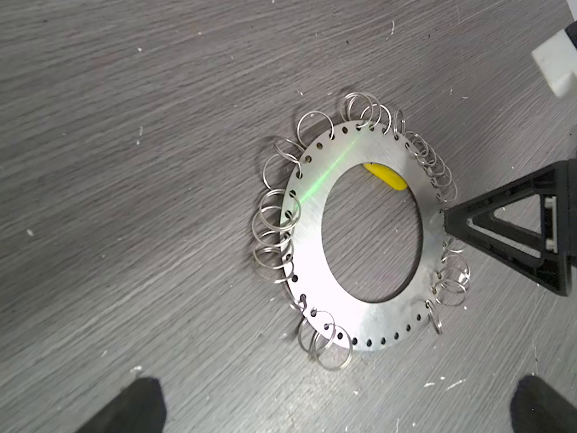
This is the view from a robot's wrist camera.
Query: What's the forward offset of the yellow tag near [380, 170] from the fingertips along the tool axis in cm? No need to be exact.
Result: ~18 centimetres
Query: What's the forward offset of the grey metal disc near [380, 324] from the fingertips along the tool axis in cm? No need to be exact.
Result: ~11 centimetres
Query: Left or right: which way must the jaws travel to line up with the yellow tag near [380, 170]?
Result: right
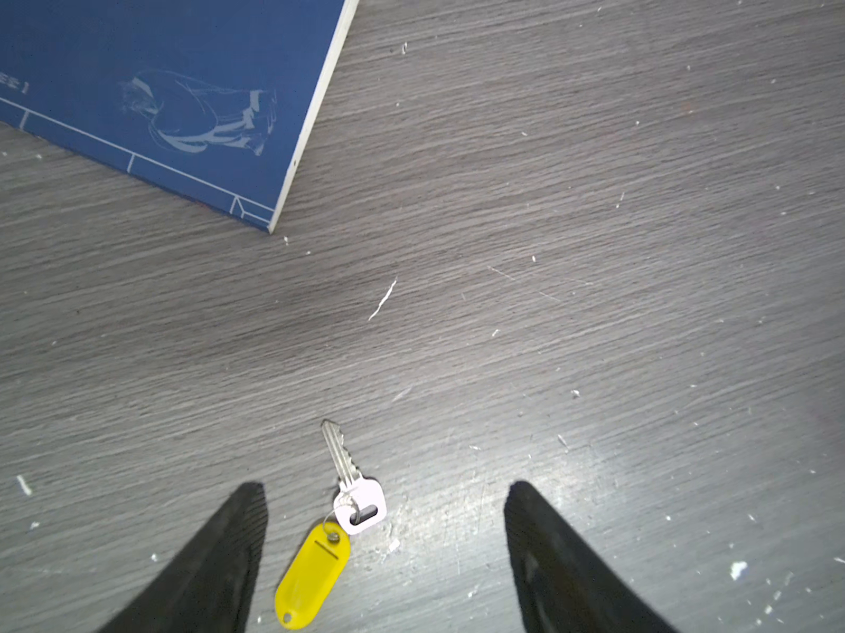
Query: What's the forward offset of the yellow key tag near [317, 565] from the fingertips along the tool axis in cm? No need to be exact.
Result: ~4 centimetres
Query: Left or right: which way must the jaws travel to line up with the yellow key tag near [317, 565]?
Result: left
